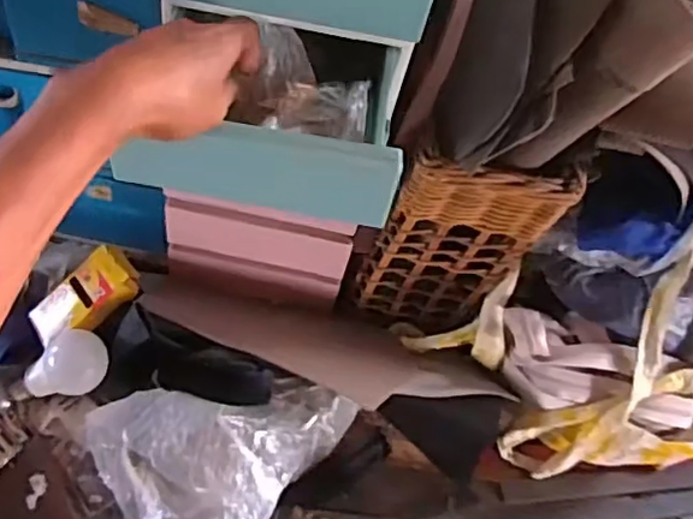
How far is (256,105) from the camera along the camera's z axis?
451mm

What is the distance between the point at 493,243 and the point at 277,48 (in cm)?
28.2

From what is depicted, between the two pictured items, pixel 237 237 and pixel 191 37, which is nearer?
pixel 191 37

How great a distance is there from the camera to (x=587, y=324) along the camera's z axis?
708 millimetres

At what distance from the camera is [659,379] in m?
0.692

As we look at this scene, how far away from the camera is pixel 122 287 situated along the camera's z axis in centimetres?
67.1

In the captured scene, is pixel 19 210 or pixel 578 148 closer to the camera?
pixel 19 210

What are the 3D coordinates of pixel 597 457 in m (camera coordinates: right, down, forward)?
(0.227, 0.176, 0.712)

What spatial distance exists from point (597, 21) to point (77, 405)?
22.23 inches

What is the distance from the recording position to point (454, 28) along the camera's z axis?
46.8 centimetres

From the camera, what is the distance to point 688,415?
71.4cm

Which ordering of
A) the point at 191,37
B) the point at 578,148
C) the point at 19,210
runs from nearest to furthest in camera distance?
the point at 19,210, the point at 191,37, the point at 578,148

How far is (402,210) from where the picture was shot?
1.979 feet

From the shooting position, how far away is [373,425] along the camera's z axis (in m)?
0.731

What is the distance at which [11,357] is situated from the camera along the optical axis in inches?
25.67

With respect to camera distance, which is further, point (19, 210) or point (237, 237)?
point (237, 237)

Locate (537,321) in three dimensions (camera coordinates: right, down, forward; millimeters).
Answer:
(161, 48, 641)

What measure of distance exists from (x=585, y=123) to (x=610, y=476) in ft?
1.285

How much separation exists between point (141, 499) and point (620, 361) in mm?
443

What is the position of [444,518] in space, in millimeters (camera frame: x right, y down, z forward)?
(86, 237, 709)

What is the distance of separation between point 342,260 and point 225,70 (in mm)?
343

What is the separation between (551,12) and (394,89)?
130 millimetres

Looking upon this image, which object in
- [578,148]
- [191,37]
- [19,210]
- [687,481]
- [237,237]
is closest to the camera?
[19,210]
